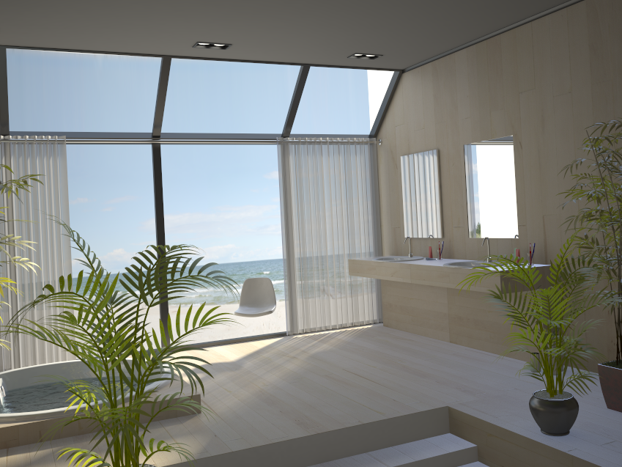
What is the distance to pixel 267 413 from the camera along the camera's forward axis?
4242 millimetres

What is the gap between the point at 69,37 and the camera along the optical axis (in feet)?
16.6

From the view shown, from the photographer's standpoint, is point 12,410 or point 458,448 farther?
point 12,410

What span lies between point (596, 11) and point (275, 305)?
3786 mm

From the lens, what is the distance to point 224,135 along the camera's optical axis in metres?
6.67

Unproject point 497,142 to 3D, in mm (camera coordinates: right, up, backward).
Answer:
(1615, 785, -5557)

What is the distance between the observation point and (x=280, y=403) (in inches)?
175

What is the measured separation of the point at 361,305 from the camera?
7.20 metres

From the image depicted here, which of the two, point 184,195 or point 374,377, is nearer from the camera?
point 374,377

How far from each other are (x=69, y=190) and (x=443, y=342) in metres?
12.1

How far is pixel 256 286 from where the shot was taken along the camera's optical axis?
256 inches

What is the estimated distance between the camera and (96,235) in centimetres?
1597

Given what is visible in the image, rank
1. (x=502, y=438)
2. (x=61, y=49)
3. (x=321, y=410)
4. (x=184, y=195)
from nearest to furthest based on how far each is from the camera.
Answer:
(x=502, y=438) → (x=321, y=410) → (x=61, y=49) → (x=184, y=195)

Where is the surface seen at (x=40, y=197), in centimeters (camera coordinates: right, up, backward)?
(-243, 32, -586)

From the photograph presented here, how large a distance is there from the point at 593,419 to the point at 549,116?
7.71 ft

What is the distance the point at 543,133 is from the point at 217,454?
3420 mm

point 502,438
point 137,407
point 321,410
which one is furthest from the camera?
point 321,410

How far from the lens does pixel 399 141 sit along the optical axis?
6942mm

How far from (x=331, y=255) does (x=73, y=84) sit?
36.8ft

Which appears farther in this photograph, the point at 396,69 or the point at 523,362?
the point at 396,69

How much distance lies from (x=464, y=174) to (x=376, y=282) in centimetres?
186

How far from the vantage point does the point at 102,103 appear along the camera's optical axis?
52.5 ft

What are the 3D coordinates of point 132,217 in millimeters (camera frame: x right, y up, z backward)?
(-4453, 407, -16288)
